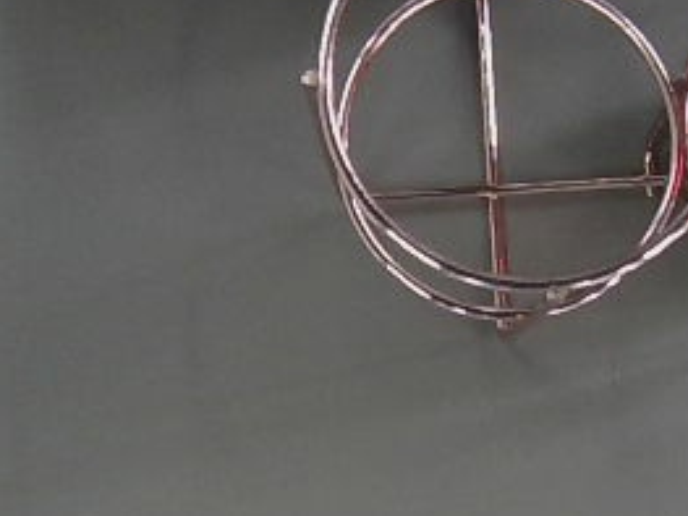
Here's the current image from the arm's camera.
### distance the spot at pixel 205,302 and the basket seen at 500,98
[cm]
It comes to 10.6 centimetres.

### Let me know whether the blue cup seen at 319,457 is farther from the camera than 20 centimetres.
The camera can't see the blue cup from here.

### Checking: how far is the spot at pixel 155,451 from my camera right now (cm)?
Around 35.4 centimetres.

